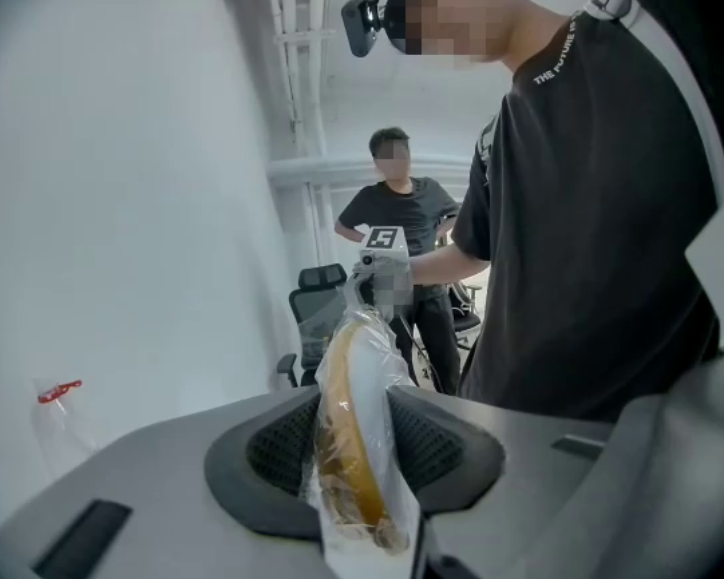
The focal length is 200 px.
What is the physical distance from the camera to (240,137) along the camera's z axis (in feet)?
2.91

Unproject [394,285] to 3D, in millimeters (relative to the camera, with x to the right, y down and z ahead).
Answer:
(54, -7, 336)

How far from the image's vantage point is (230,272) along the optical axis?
752 mm

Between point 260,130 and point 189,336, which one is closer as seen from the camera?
point 189,336

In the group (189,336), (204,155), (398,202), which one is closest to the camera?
(189,336)

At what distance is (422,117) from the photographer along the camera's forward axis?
1919 mm

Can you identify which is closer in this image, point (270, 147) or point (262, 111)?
point (262, 111)

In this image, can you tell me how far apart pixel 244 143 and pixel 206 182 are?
2.095ft

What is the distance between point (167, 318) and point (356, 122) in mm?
2473

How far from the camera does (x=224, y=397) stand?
537 millimetres

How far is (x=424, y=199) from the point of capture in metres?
1.08

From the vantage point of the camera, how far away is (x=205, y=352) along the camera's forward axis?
49.8cm

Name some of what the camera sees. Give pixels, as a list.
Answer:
- bagged footwear (348,440)

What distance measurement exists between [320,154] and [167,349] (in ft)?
5.98

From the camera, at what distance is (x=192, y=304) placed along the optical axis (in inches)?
18.56

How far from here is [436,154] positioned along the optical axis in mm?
1739

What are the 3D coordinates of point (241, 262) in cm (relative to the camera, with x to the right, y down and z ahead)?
(-58.4, -13.1, 88.2)

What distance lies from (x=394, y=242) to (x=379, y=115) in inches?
96.54
